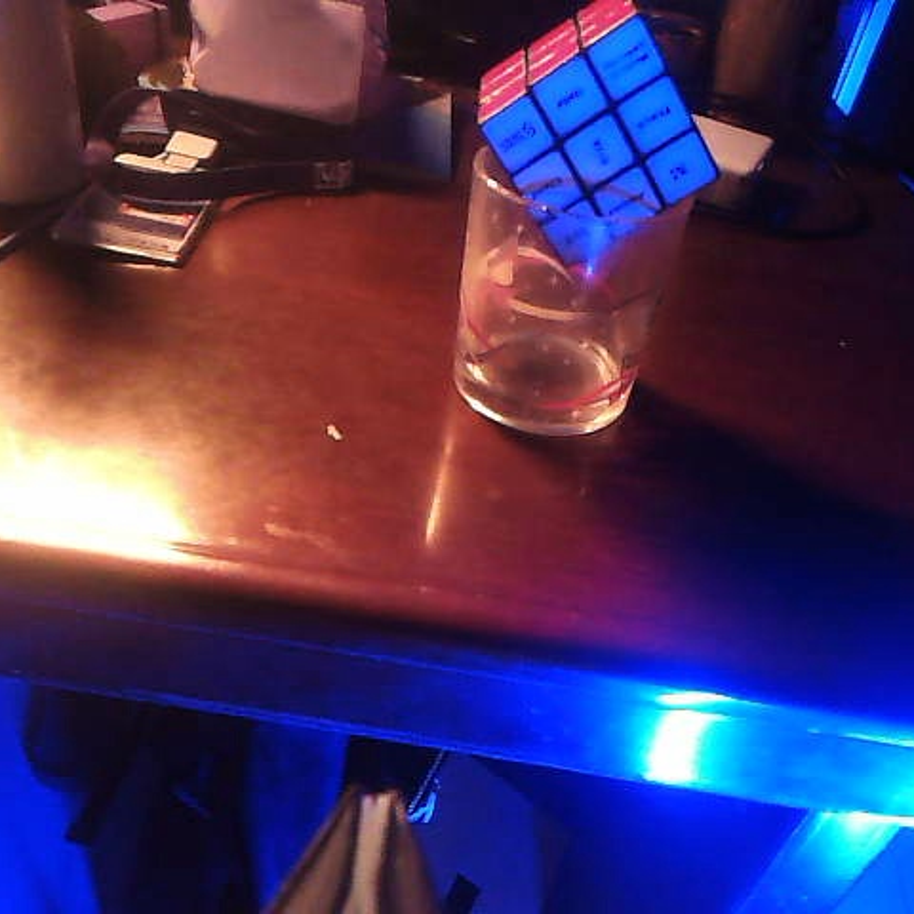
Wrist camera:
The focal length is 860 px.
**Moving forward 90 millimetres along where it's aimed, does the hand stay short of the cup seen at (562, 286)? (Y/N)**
Y

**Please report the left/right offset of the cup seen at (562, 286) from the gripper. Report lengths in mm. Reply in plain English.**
Estimate: 43 millimetres to the right.

